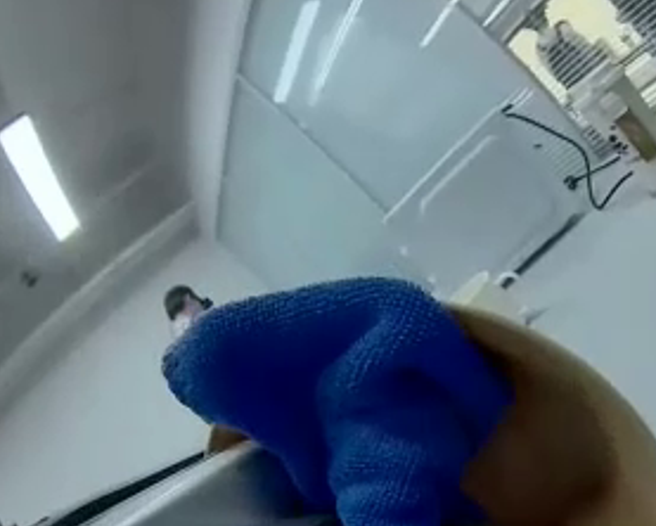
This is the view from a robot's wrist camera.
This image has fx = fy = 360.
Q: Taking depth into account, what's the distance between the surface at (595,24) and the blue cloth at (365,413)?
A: 140.8 centimeters
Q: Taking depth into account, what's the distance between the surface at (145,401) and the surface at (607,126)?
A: 351.8 centimeters
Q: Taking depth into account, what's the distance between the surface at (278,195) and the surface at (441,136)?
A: 135.0 centimeters
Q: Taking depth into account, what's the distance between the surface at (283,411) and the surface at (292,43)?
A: 198.9 centimeters
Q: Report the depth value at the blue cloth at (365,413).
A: 8.6 centimeters
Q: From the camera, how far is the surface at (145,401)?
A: 293.3 centimeters
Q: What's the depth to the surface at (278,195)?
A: 256.0 centimeters
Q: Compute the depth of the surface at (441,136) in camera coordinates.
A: 149.3 centimeters
